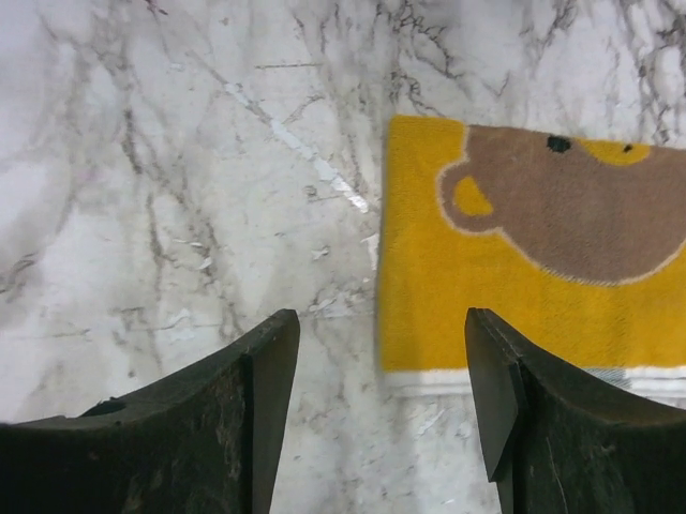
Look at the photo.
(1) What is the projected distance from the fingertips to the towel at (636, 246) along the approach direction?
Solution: about 3.0 inches
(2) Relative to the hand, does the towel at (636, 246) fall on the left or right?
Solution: right
